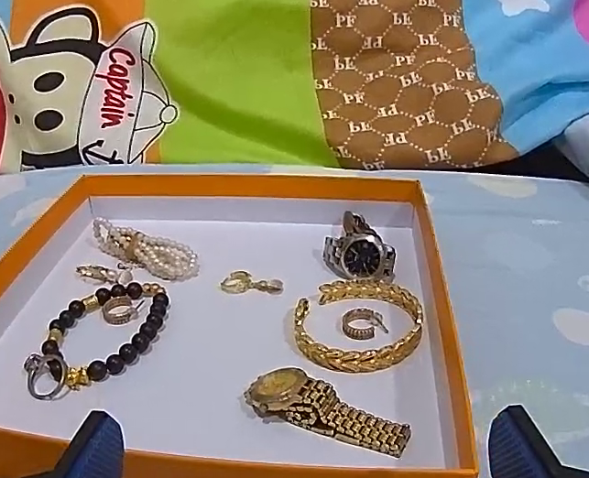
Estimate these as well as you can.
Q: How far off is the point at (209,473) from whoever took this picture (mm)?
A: 154 mm
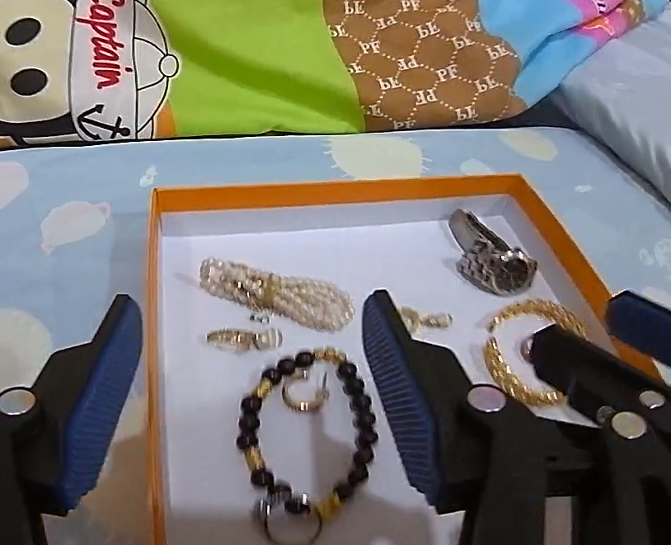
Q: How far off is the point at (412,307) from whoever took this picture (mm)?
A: 243 mm
